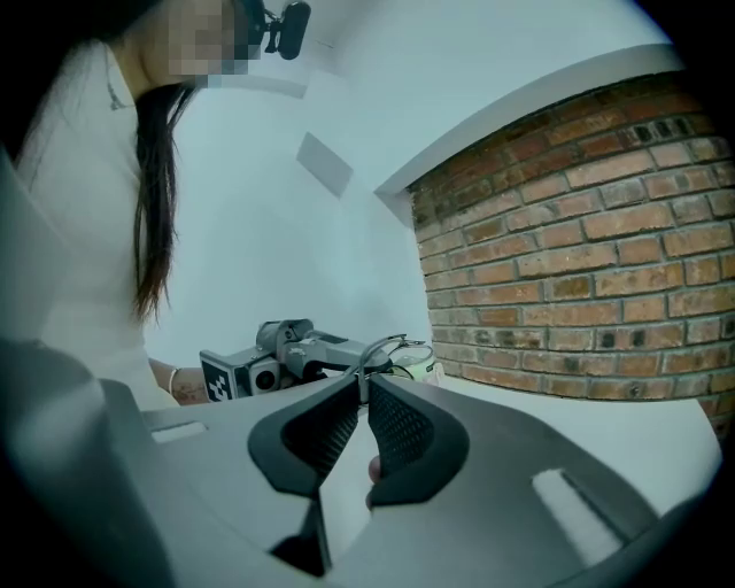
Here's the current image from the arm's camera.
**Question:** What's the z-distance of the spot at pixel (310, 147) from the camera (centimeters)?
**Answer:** 49.4

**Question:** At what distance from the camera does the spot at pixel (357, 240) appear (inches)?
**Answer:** 21.2

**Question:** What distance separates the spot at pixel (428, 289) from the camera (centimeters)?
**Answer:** 59.1

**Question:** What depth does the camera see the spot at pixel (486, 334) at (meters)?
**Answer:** 0.427

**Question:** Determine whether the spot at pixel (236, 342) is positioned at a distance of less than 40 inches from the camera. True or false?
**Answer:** True.

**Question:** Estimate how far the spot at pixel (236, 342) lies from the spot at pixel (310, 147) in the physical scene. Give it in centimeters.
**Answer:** 67.3

